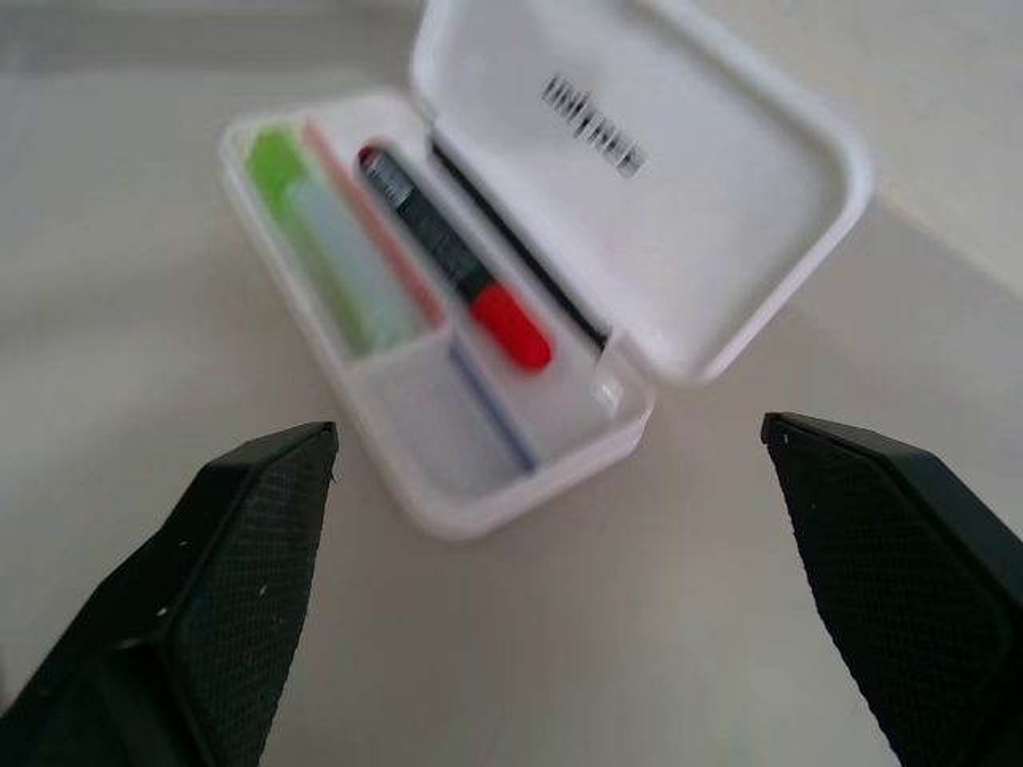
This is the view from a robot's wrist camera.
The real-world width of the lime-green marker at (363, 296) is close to 0.9 inches.
